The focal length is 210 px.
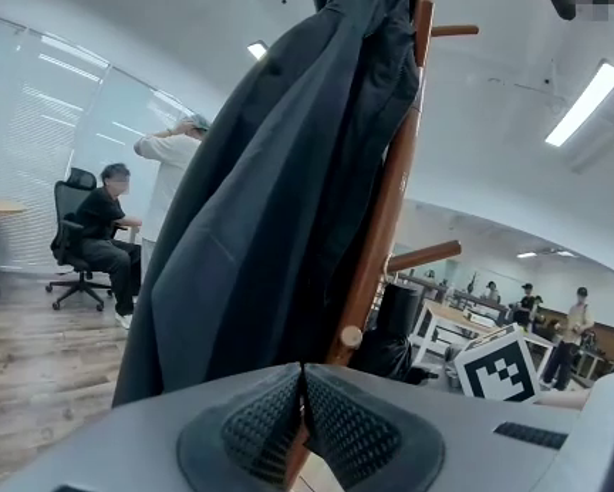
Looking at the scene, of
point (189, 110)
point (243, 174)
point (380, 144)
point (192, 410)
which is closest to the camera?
point (192, 410)

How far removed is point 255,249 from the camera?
17.3 cm

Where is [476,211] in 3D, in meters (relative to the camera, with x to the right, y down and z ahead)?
(2.608, -0.579, 2.812)

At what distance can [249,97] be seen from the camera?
0.191 metres

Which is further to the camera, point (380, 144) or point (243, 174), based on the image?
point (380, 144)

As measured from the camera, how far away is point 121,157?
6.843 ft

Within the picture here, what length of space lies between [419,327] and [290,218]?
11.205 feet

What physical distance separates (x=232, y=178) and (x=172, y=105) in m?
3.507

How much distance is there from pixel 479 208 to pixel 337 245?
12.240 feet

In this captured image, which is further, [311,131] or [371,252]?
[371,252]

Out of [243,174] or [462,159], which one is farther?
[462,159]

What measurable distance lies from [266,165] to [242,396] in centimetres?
16.3

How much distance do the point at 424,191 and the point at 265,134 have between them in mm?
3727

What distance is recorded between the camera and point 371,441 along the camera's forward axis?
58 millimetres

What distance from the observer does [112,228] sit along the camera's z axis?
1484 millimetres

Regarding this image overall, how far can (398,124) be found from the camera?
0.688ft

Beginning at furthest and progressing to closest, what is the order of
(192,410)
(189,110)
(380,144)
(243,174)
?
(189,110)
(380,144)
(243,174)
(192,410)

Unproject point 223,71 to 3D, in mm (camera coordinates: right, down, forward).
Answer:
(-1273, -2745, 2756)

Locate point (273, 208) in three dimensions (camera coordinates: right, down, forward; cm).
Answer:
(-2.8, -3.1, 17.6)

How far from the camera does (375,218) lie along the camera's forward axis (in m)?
0.227

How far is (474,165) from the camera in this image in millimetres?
2828

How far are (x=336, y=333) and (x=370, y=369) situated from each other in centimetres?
5.6

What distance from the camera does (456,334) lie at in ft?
9.080
